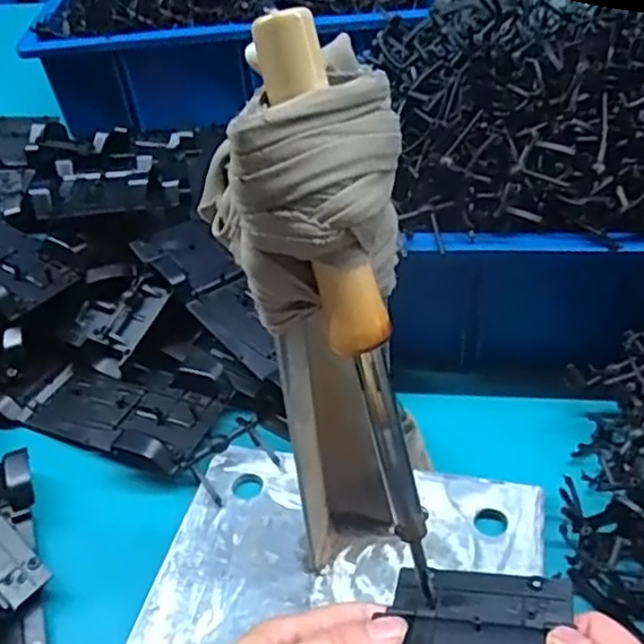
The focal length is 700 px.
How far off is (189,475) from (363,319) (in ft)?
0.738

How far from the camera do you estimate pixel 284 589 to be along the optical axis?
0.360 metres

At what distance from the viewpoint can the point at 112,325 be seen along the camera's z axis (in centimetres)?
48.0

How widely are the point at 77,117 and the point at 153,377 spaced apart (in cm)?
39.1

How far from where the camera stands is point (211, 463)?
0.432 m

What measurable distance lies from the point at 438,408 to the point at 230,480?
0.448ft

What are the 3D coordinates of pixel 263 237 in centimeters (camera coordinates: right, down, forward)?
(-1.9, -2.8, 23.1)

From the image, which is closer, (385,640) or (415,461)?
(385,640)

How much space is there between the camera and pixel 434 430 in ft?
1.429

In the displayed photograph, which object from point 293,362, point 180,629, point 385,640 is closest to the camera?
point 385,640

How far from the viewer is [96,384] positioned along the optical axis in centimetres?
49.3

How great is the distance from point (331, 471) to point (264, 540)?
51 mm

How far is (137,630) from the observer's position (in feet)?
1.146

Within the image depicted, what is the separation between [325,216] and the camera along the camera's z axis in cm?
22.1

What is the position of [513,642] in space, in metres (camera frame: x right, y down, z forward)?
(0.073, 0.122, 0.268)

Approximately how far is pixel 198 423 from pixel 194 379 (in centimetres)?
3.6

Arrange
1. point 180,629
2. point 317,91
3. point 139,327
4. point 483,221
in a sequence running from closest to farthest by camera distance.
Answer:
1. point 317,91
2. point 180,629
3. point 483,221
4. point 139,327

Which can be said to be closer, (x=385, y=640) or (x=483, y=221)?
(x=385, y=640)

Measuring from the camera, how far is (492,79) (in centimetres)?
42.3

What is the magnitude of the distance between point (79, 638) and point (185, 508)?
84mm

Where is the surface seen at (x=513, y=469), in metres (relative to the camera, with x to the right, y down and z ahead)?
(0.112, 0.086, 0.412)

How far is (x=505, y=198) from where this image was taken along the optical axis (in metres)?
0.386

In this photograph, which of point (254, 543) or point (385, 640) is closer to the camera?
point (385, 640)
